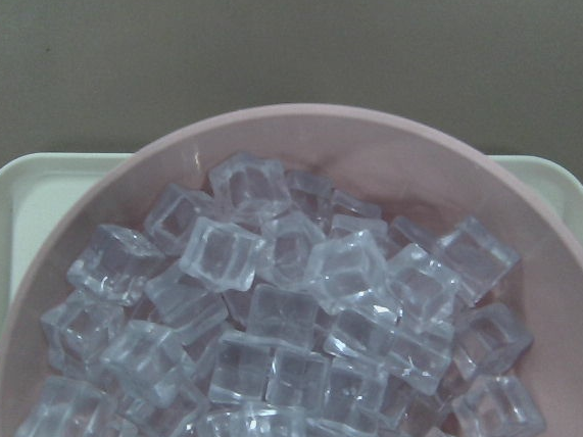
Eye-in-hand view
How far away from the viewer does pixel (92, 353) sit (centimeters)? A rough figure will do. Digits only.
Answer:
17
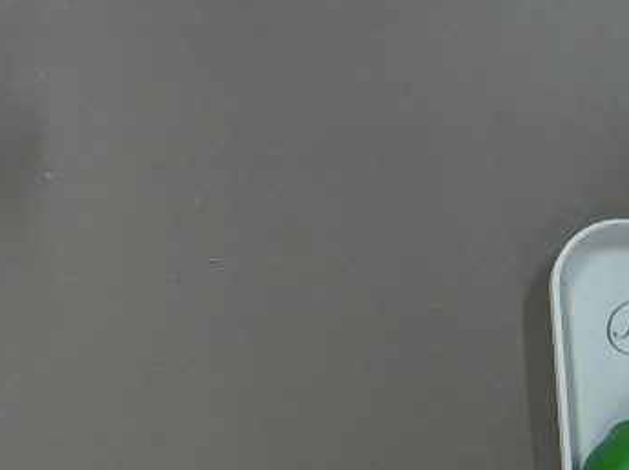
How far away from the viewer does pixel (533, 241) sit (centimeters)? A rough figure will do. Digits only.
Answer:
42
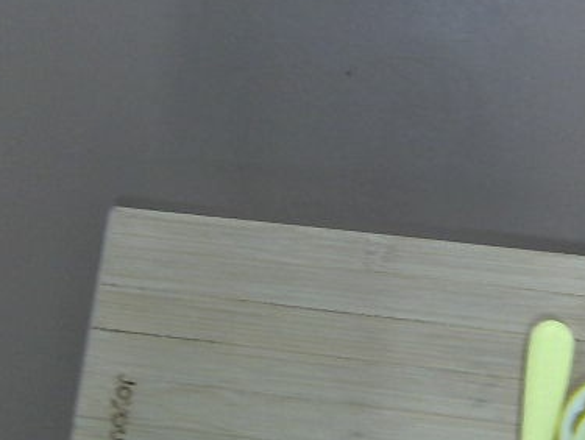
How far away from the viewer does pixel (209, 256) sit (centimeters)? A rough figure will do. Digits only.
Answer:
39
